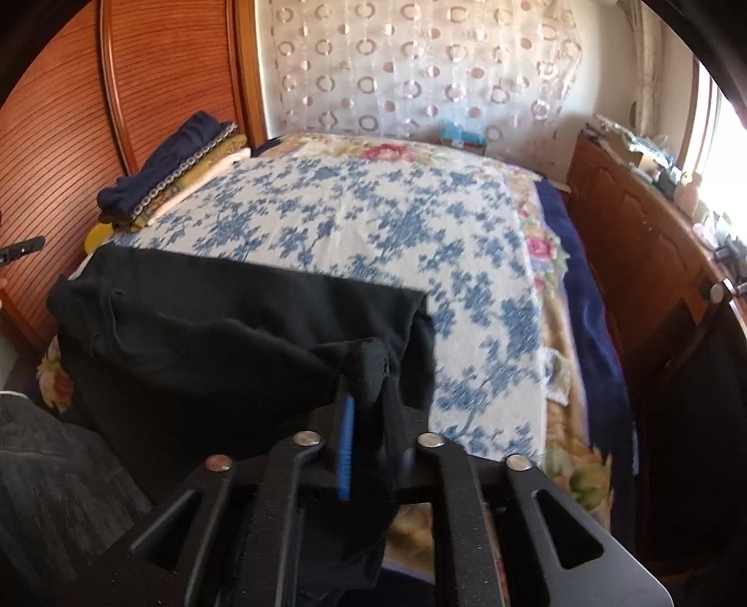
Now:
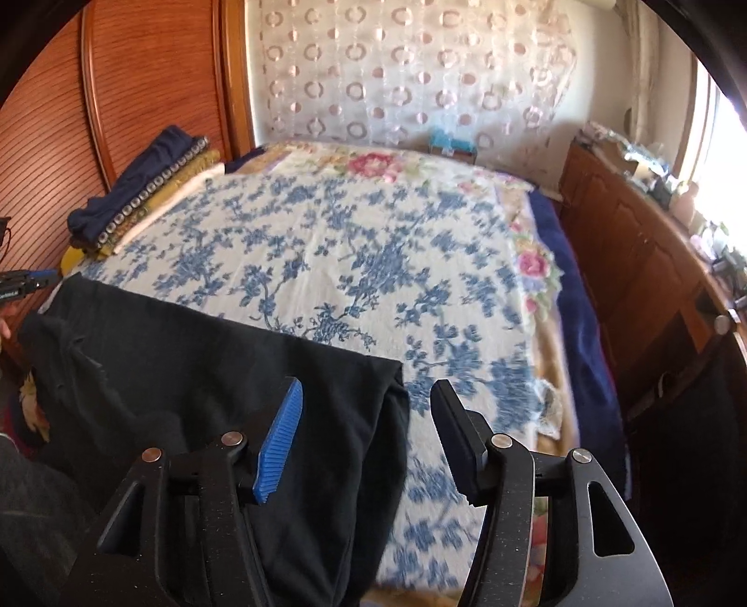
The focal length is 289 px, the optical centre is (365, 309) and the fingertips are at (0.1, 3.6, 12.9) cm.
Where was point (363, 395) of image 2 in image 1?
[396, 316]
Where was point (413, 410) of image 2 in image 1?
[437, 334]
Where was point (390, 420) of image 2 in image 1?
[419, 339]
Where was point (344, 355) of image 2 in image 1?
[378, 288]
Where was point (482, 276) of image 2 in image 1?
[491, 237]
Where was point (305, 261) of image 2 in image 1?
[337, 223]
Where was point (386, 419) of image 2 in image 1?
[415, 337]
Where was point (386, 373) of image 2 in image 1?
[415, 299]
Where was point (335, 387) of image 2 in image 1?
[372, 311]
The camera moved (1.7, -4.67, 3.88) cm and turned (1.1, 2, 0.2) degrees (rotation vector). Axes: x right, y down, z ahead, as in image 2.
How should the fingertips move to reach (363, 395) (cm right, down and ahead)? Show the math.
In image 1: (396, 316)
Lens distortion: small
Corrected for the turn = (396, 316) rotated by (-1.1, -2, -0.2) degrees = (386, 321)
Disparity in y = 321 − 395 = -74 px
Pixels from centre = 321 − 309 = 12 px
Depth = (focal length × move down − pixels from centre × move ahead) / disparity = (289 × (-4.67) − 12 × 3.88) / (-74) = (-1349.63 − 46.56) / (-74) = -1396.19 / (-74) = 18.9 cm
Right of the camera ≈ -0.1 cm
Down from the camera ≈ 5.8 cm
From the fingertips = (right, down, depth) − fingertips = (-0.1, 5.8, 18.9) − (0.1, 3.6, 12.9) = (-0.2, 2.2, 6.0) cm
Between the fingers? no
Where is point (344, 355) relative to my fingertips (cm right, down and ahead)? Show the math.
In image 1: (378, 288)
Lens distortion: small
Corrected for the turn = (378, 288) rotated by (-1.1, -2, -0.2) degrees = (368, 294)
Disparity in y = 294 − 355 = -61 px
Pixels from centre = 294 − 309 = -15 px
Depth = (focal length × move down − pixels from centre × move ahead) / disparity = (289 × (-4.67) − (-15) × 3.88) / (-61) = (-1349.63 − (-58.2)) / (-61) = -1291.43 / (-61) = 21.2 cm
Right of the camera = (x − centre x) × depth / focal length = (344 − 365) × 21.2 / 289 = -1.5 cm
Down from the camera = (y − centre y) × depth / focal length = (355 − 309) × 21.2 / 289 = 3.4 cm
From the fingertips = (right, down, depth) − fingertips = (-1.5, 3.4, 21.2) − (0.1, 3.6, 12.9) = (-1.6, -0.2, 8.3) cm
Between the fingers? no
